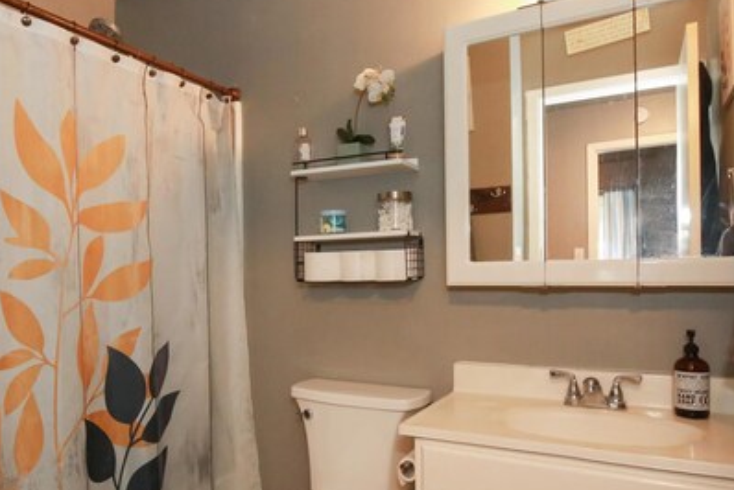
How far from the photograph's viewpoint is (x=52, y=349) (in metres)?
1.38

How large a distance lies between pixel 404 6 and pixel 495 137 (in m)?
0.56

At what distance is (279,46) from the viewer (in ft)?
6.86

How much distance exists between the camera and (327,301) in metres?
1.99

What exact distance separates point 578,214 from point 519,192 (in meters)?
0.17

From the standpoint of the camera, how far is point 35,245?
1.36 m

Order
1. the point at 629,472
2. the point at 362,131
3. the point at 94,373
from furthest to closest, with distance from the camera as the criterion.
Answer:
the point at 362,131 > the point at 94,373 > the point at 629,472

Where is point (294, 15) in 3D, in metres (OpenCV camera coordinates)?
(-0.28, -0.85, 2.07)

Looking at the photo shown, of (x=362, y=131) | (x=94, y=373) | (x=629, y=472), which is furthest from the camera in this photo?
(x=362, y=131)

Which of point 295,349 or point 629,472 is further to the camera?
point 295,349

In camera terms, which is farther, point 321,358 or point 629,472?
point 321,358

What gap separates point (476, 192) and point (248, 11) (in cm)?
117

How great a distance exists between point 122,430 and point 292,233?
3.01 feet

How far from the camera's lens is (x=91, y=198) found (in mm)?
1529

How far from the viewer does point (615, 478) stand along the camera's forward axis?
1185 millimetres

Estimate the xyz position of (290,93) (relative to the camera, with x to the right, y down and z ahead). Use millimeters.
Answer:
(-298, -571, 2072)

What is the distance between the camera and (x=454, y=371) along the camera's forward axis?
1760mm

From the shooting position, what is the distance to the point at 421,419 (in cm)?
142

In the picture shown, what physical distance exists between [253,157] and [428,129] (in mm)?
714

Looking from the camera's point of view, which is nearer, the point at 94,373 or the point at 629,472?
the point at 629,472

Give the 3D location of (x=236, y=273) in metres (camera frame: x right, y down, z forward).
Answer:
(-0.52, 0.11, 2.09)

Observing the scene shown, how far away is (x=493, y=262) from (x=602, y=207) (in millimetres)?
323

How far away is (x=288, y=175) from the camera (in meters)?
2.08
